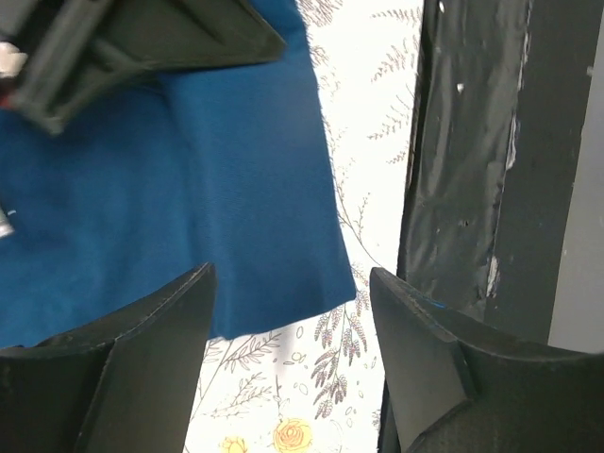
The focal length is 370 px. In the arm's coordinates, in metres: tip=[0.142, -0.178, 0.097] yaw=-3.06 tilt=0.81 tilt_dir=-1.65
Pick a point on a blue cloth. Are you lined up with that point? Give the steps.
Blue cloth: at (202, 170)
Spot straight below the gripper: (278, 258)
Offset right in the picture ≈ -0.038 m
Offset up in the picture ≈ 0.043 m
Picture right, in the arm's axes = (cos(yaw), sin(yaw)) = (cos(-3.06), sin(-3.06)) = (-0.997, -0.082)
Picture up, in the arm's axes = (-sin(yaw), cos(yaw)) = (0.082, -0.997)
Move = offset right · picture right + offset up · picture up = -0.038 · (-0.997, -0.082) + 0.043 · (0.082, -0.997) = (0.041, -0.040) m
Target = tip + move = (0.142, -0.178) + (0.041, -0.040) = (0.183, -0.218) m
Distance to move = √(0.041² + (-0.040)²) = 0.057 m
Lined up (within 0.02 m)? 0.057 ≥ 0.02, so no
